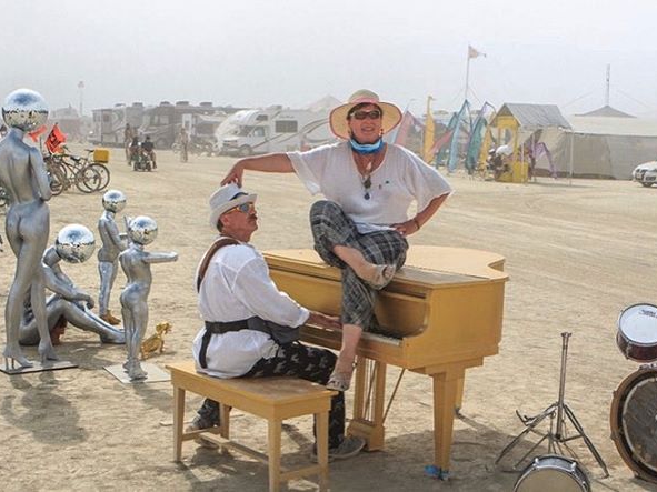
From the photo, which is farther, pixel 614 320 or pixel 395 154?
pixel 614 320

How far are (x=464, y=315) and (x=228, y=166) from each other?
35.9m

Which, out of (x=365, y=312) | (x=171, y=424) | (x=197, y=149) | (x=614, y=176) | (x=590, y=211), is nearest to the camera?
(x=365, y=312)

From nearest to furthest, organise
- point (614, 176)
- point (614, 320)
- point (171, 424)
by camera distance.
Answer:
1. point (171, 424)
2. point (614, 320)
3. point (614, 176)

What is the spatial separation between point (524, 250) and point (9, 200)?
910 centimetres

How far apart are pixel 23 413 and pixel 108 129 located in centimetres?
5646

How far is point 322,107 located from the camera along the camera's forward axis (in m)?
55.3

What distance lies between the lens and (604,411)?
634 centimetres

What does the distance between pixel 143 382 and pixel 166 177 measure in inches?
917

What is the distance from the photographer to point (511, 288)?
36.2ft

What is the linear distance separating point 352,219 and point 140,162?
2818 cm

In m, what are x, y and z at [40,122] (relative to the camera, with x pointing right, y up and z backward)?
(-1.91, 0.82, -6.70)

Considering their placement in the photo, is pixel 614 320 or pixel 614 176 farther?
pixel 614 176

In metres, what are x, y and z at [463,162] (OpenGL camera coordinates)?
(5.34, 3.31, -40.06)

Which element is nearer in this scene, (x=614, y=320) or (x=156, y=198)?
(x=614, y=320)

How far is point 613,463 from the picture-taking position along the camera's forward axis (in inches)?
210

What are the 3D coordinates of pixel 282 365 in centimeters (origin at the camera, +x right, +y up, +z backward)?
(-22, -58, -490)

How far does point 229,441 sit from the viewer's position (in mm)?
5210

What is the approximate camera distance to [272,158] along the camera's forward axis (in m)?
5.24

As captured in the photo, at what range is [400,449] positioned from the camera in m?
5.57

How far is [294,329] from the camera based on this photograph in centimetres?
490

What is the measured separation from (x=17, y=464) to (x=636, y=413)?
3.10 m

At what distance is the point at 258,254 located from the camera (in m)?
4.83
